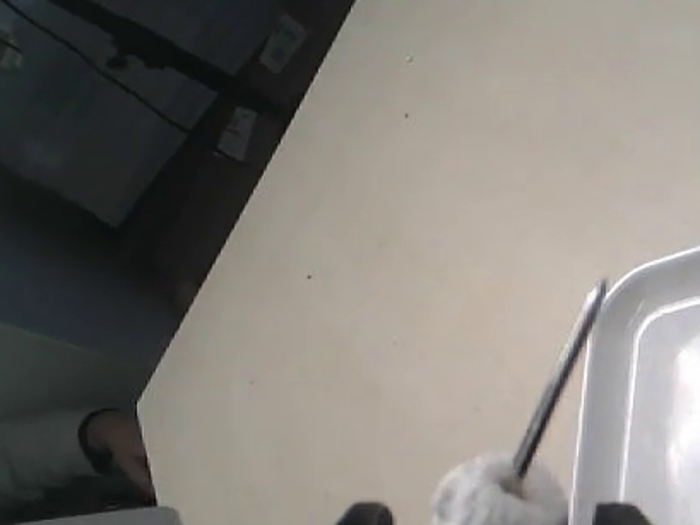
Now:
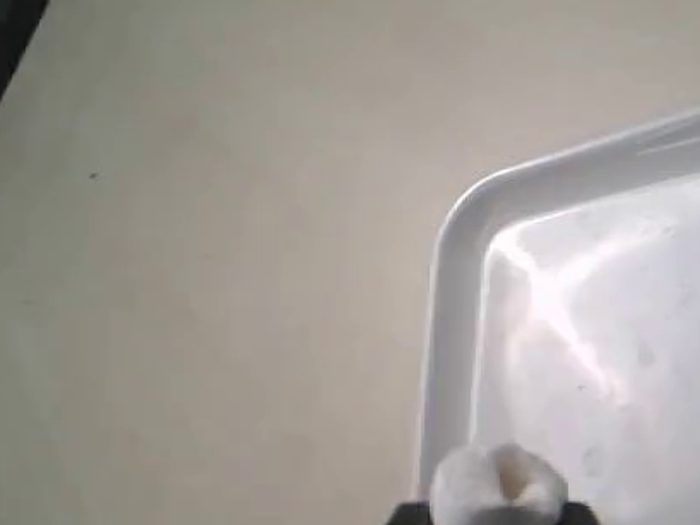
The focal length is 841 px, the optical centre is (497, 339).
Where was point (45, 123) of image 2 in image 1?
[273, 237]
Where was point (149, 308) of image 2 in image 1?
[347, 390]
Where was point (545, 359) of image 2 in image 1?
[690, 432]
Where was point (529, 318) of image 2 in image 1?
[677, 394]
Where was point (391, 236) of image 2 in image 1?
[554, 323]
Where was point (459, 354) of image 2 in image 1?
[612, 427]
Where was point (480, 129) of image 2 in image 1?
[636, 227]
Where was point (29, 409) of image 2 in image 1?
[243, 478]
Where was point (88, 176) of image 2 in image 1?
[304, 280]
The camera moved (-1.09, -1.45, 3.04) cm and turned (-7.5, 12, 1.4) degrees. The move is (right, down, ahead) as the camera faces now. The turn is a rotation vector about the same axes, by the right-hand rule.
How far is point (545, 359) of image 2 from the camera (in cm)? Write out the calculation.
Match in image 1: (690, 432)
Lens distortion: small
With the camera's turn undone = (690, 432) rotated by (7.5, -12, -1.4) degrees = (511, 318)
Shift in y = 318 - 359 = -41 px
Pixels from centre = 318 - 339 = -21 px
Depth = (focal length · move down - pixels from centre · move ahead) / shift = (841 · (-1.45) - (-21) · 3.04) / (-41) = (-1219.45 - (-63.84)) / (-41) = -1155.61 / (-41) = 28.2 cm
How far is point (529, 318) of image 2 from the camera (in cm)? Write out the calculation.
Match in image 1: (677, 394)
Lens distortion: small
With the camera's turn undone = (677, 394) rotated by (7.5, -12, -1.4) degrees = (498, 281)
Shift in y = 281 - 318 = -37 px
Pixels from centre = 281 - 339 = -58 px
Depth = (focal length · move down - pixels from centre · move ahead) / shift = (841 · (-1.45) - (-58) · 3.04) / (-37) = (-1219.45 - (-176.32)) / (-37) = -1043.13 / (-37) = 28.2 cm
